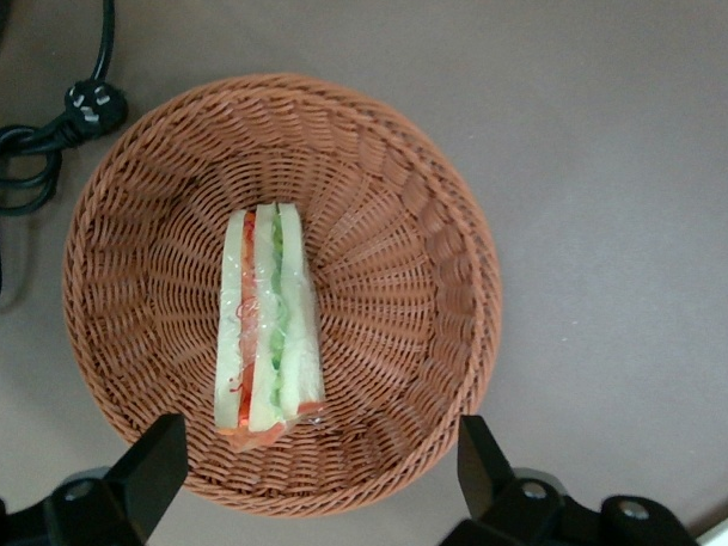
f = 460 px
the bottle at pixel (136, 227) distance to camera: Not visible.
the basket at pixel (417, 221) distance from viewpoint: 31.9 centimetres.
camera range to the spot at pixel (35, 194): 36.0 centimetres.
camera range to the sandwich: 25.9 centimetres.
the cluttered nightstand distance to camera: No cluttered nightstand in this image.
